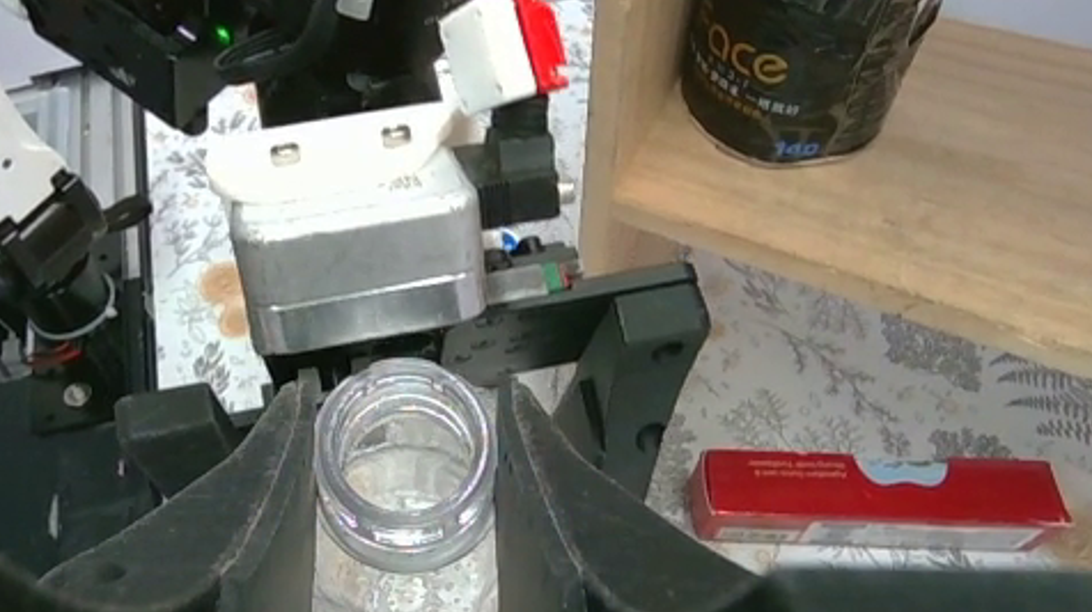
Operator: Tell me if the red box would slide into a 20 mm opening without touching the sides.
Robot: nope
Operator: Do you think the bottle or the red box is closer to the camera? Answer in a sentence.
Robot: Pretty sure it's the bottle.
